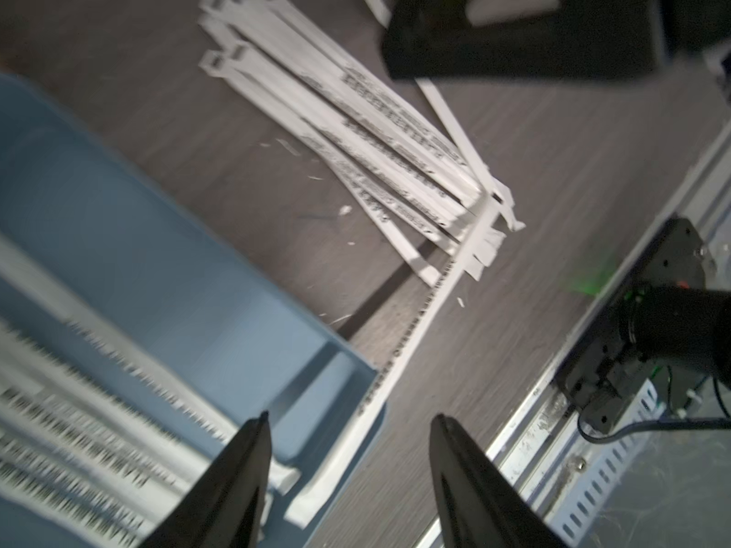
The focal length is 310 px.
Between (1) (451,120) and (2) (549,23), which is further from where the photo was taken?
(1) (451,120)

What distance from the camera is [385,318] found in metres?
0.23

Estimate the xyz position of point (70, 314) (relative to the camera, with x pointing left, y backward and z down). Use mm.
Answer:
(170, -164, 22)

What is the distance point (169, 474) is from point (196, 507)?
0.16 m

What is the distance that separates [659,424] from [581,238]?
0.17 m

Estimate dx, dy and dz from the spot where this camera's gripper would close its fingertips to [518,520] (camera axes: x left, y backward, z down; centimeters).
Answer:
(-3.6, 3.5, -0.4)

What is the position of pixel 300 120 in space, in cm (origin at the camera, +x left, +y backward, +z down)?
(4.4, -20.1, -9.7)

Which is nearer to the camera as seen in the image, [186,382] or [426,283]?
[186,382]

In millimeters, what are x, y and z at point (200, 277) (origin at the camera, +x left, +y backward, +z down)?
(104, -186, 2)

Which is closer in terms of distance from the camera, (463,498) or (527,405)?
(463,498)

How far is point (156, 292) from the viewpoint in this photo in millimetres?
178

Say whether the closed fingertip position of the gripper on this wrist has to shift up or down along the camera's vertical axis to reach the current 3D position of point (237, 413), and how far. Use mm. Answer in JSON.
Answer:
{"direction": "down", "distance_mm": 36}

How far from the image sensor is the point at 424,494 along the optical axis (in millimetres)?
244

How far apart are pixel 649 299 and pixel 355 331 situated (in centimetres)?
25.2

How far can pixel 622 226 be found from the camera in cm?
29.9

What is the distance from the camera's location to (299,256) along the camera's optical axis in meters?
0.21

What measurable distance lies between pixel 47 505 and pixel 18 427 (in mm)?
43

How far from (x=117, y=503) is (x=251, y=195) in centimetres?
18.8

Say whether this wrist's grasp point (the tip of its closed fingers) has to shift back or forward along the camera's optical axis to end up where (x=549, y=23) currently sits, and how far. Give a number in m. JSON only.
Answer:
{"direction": "back", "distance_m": 0.034}

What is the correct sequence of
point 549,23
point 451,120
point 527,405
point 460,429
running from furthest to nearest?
point 527,405
point 451,120
point 460,429
point 549,23

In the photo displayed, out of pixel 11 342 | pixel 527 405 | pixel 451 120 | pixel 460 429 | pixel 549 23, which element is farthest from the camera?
pixel 527 405

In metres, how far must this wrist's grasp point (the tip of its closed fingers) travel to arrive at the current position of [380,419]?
0.10

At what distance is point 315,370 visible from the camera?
210mm

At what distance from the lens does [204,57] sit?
18.6 centimetres

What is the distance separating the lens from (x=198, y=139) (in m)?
0.19

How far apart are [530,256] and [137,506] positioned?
1.053 ft

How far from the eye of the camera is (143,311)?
0.18 meters
